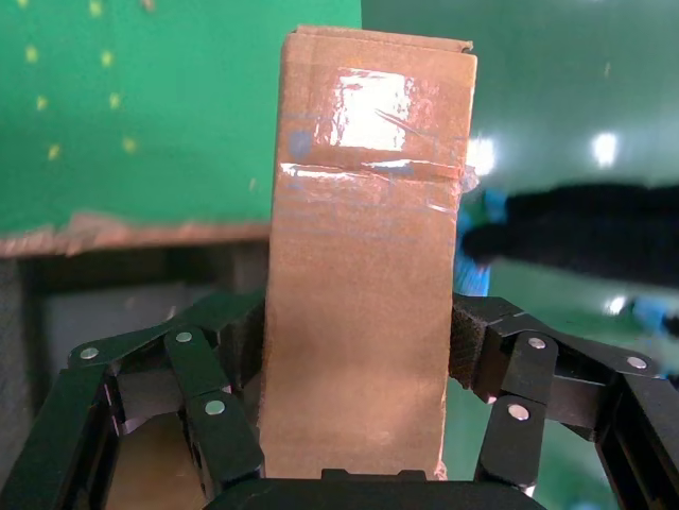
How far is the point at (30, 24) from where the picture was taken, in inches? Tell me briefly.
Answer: The point at (30, 24) sits about 19.1 inches away.
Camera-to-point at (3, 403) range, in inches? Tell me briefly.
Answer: About 18.8 inches.
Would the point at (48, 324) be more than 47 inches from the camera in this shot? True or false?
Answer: false
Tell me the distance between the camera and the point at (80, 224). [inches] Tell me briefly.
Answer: About 20.1 inches from the camera.
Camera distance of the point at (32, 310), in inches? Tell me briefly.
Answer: Somewhere near 19.5 inches.
